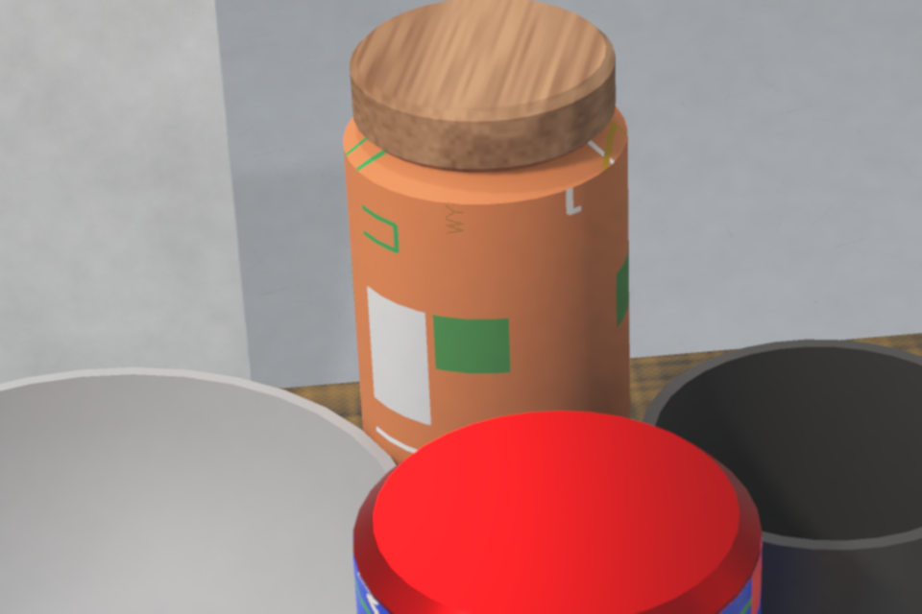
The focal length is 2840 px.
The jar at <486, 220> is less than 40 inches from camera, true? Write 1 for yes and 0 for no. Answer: 1
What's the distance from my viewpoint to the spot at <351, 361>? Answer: 97.4 inches
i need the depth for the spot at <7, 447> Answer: 26.1 inches
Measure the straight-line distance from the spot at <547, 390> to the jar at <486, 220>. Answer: 1.8 inches
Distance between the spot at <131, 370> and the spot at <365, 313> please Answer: 2.9 inches
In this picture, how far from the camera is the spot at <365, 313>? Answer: 24.4 inches
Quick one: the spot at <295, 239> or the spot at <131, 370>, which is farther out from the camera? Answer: the spot at <295, 239>
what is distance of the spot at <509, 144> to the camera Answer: 22.9 inches
